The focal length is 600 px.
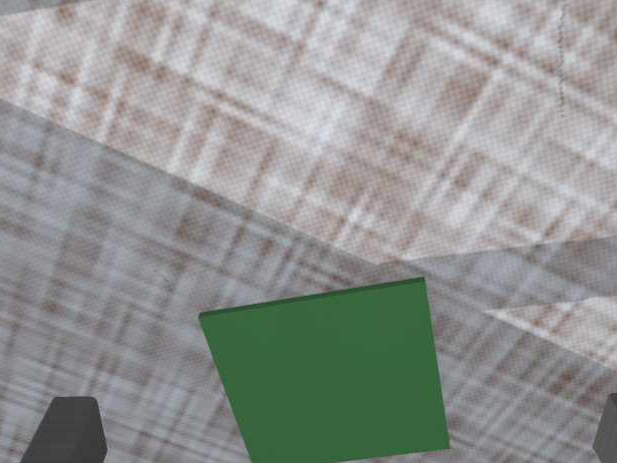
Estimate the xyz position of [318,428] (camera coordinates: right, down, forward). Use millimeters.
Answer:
(3, 54, 163)

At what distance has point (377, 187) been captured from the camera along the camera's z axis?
132mm

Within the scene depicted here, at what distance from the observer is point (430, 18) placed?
0.12 metres

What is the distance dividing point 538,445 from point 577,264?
0.192 ft

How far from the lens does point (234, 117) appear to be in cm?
12.6

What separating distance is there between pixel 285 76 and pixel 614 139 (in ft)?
0.23

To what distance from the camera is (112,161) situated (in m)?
0.13

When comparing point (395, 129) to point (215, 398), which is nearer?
point (395, 129)

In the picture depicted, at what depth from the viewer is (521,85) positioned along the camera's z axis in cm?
12.0

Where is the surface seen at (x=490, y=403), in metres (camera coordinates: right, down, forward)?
(0.048, 0.046, 0.160)

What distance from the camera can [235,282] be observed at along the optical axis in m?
0.14

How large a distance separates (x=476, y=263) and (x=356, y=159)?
0.04m

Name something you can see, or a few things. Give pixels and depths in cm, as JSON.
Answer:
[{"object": "tile", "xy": [331, 375], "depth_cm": 15.4}]

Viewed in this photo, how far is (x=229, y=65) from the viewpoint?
0.396 feet

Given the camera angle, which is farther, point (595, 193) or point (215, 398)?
point (215, 398)

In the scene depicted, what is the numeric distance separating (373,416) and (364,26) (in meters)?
0.10

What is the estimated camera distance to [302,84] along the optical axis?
122 mm
